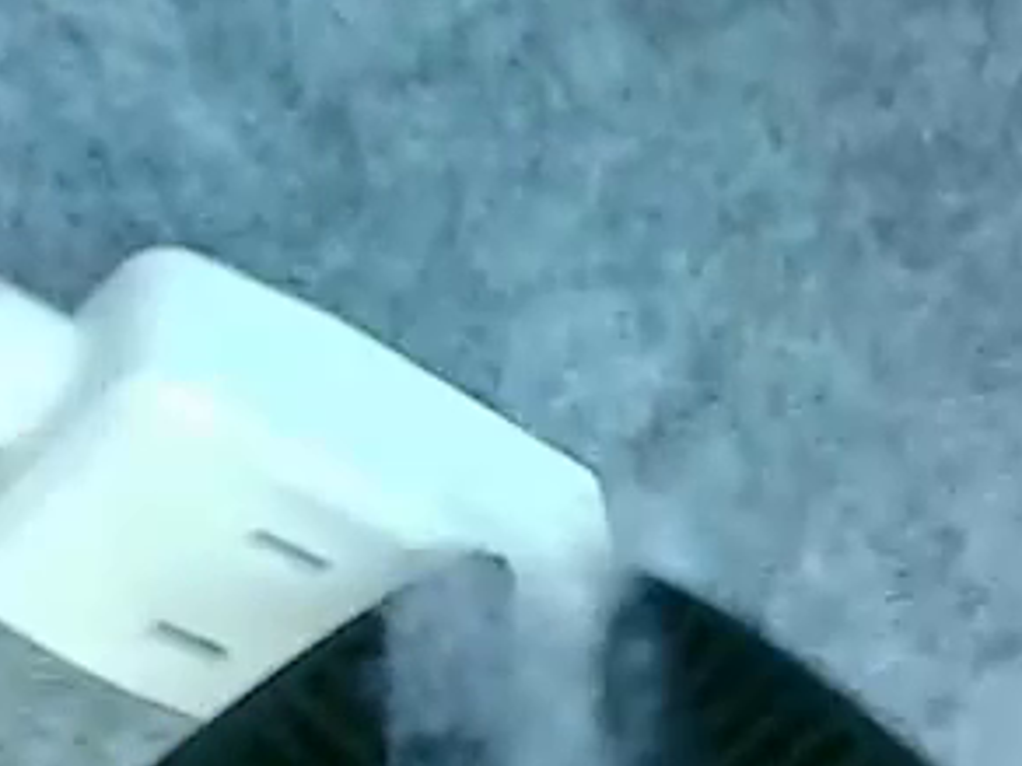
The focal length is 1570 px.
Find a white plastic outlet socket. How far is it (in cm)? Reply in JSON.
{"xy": [204, 473], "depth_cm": 12.1}
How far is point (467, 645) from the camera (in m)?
0.12
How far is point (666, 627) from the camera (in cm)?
12.2
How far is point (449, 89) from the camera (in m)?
0.12
